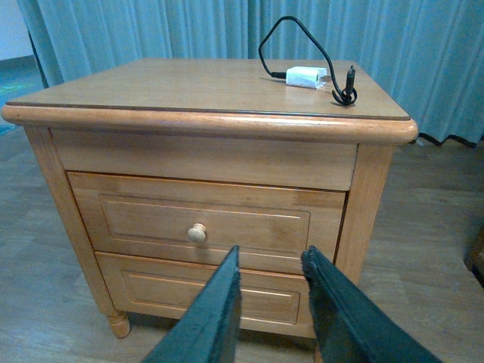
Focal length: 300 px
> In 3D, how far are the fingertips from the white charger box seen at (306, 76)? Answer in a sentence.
The separation between the fingertips and the white charger box measures 356 millimeters.
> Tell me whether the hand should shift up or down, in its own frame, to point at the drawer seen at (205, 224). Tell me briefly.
Move down.
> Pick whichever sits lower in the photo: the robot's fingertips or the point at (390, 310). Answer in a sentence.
The point at (390, 310) is lower in the photo.
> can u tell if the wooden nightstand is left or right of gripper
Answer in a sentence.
Aligning the TCP with the wooden nightstand requires a shift to the right.
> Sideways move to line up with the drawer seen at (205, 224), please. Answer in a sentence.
The lateral shift required before the jaws line up with the drawer is 60 millimeters to the left.
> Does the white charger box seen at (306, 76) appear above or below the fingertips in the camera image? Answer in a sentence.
In the camera image, the white charger box seen at (306, 76) is above the fingertips.
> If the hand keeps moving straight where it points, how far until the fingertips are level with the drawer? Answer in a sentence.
Depth-wise, along the approach, the drawer lies in front of the fingers by 254 millimeters.
